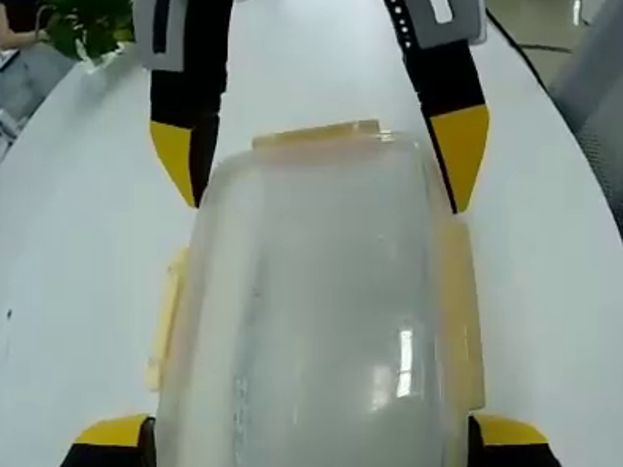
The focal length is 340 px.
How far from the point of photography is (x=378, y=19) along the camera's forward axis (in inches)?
14.50

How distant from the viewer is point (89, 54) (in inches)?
19.94

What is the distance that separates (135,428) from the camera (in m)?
0.084

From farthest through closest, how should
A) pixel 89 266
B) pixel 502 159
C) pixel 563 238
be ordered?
pixel 89 266
pixel 502 159
pixel 563 238

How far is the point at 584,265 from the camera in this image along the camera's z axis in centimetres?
15.0

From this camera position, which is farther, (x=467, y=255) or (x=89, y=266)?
(x=89, y=266)

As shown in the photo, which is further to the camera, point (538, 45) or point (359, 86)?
point (538, 45)

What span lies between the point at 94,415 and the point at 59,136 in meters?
0.603

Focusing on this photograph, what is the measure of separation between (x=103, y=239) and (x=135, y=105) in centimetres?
25.7

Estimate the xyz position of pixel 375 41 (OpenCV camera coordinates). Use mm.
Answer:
(69, -219, 332)

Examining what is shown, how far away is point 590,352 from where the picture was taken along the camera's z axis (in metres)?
0.125

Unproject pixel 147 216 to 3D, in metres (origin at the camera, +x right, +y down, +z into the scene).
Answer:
(-0.148, -0.018, 0.278)

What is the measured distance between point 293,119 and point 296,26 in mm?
235

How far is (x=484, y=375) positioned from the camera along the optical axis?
14.1cm

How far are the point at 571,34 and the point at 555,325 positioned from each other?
2.655m

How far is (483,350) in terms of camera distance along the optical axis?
14.8 centimetres

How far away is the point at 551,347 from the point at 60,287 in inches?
16.38

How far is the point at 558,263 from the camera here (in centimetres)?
15.7

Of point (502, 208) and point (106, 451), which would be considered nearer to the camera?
point (106, 451)

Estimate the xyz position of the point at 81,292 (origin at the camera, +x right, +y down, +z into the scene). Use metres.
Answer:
(-0.220, 0.050, 0.261)

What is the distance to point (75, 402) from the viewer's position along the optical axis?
202 millimetres

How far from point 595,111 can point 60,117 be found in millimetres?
970

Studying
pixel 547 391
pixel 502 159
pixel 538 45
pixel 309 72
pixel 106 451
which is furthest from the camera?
pixel 538 45
